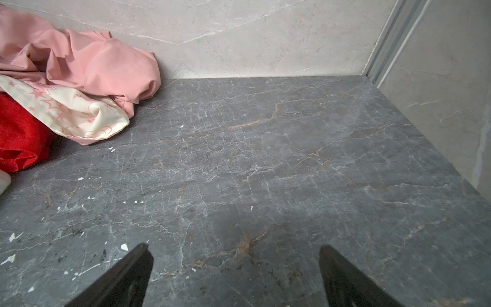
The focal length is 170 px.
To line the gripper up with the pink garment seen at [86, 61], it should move 9.6 inches to the left and 3.4 inches up.
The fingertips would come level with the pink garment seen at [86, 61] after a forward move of 10.2 inches.
